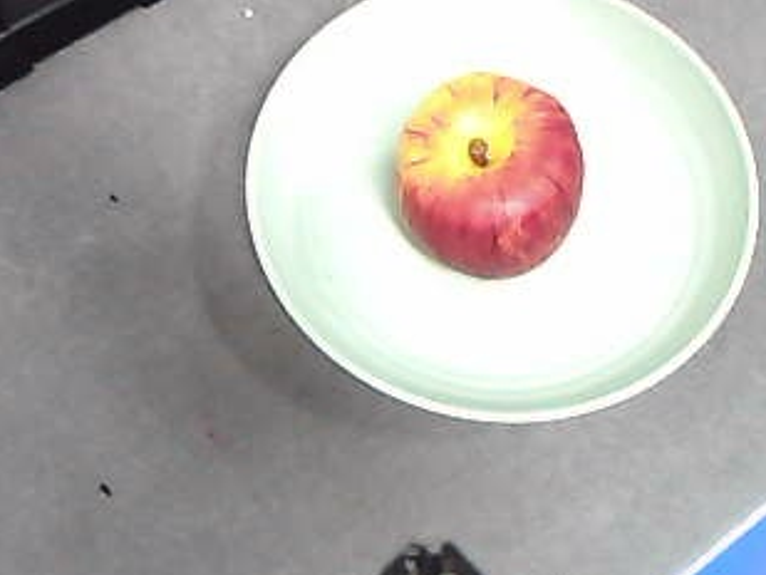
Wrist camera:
Let's figure out how wide the apple is. [centimetres] No need to be exact.

7 cm

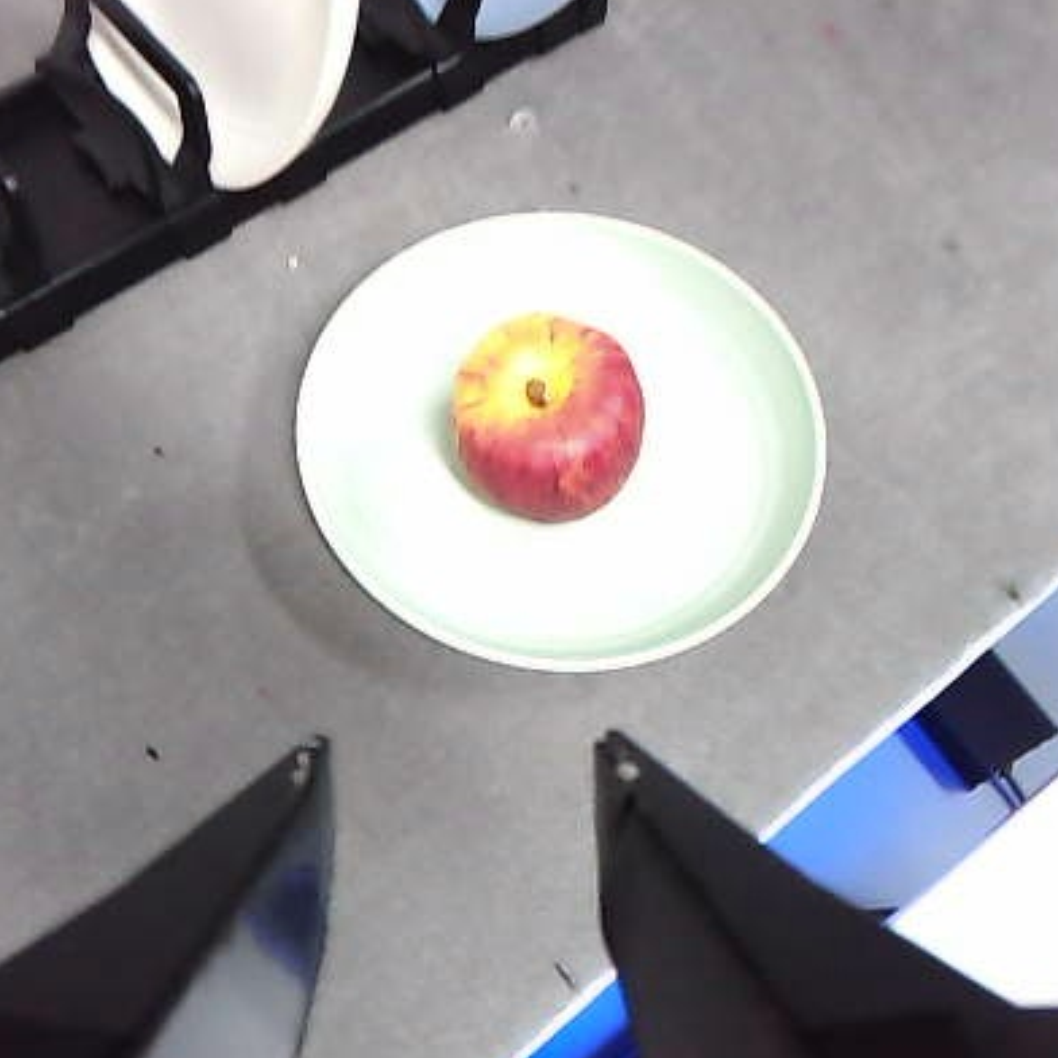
Let's figure out how wide the plate located at (646, 578) is. [centimetres] No need to be exact.

20 cm

